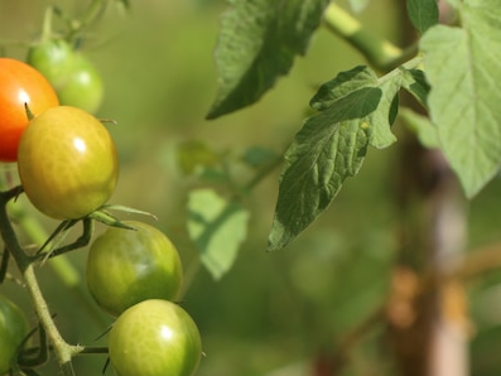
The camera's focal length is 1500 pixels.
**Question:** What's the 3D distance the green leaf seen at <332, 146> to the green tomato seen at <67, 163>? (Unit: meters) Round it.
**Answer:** Close to 0.07 meters.

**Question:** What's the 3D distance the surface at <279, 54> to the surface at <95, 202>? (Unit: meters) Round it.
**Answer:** Close to 0.07 meters.

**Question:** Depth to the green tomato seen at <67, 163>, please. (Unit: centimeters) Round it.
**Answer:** Around 39 centimeters.

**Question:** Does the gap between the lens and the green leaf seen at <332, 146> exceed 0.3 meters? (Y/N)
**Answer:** Y.

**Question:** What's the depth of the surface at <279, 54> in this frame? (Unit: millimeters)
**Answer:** Somewhere near 367 millimeters.

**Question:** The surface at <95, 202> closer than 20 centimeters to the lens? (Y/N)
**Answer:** N.

